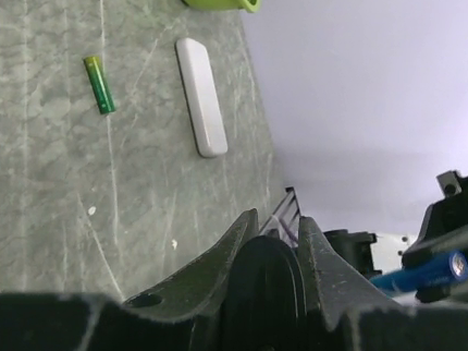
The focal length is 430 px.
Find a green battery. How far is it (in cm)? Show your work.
Position in the image: (95, 67)
Edges: (90, 57), (108, 112)
Apparent span = √((108 - 90)² + (112 - 57)²) = 58 px
Real span ≈ 4.2 cm
Depth = focal length · real span / apparent span = 430 · 4.2 / 58 = 31.1 cm
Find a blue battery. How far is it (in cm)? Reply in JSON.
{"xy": [447, 268], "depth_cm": 14.4}
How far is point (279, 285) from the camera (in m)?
0.086
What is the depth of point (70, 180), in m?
0.280
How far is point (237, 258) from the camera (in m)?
0.100
